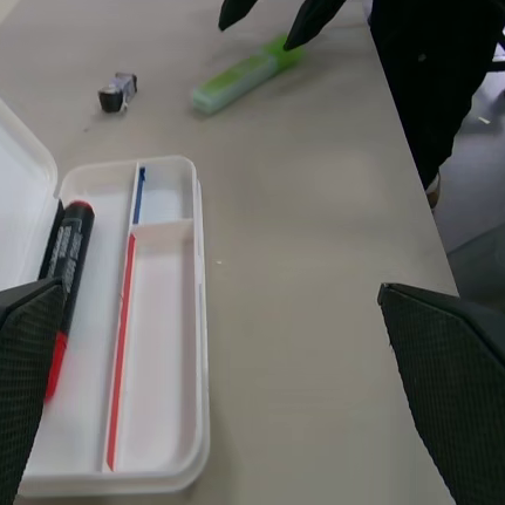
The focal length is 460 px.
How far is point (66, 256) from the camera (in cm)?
22.9
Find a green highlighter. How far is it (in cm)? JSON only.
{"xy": [261, 66], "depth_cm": 34.3}
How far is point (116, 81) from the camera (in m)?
0.358
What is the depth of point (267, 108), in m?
0.334
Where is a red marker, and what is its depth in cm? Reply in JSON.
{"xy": [72, 240], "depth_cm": 23.5}
